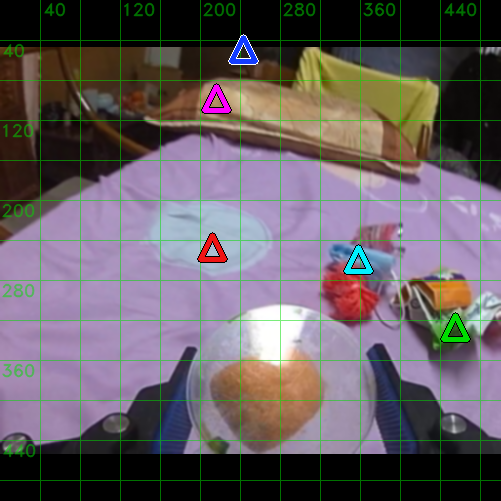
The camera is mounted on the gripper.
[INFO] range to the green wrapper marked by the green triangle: 282 mm
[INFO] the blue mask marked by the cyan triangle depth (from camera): 372 mm
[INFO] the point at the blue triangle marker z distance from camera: 2330 mm
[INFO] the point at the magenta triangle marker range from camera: 708 mm
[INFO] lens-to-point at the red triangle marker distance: 410 mm
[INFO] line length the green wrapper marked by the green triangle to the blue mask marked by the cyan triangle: 128 mm
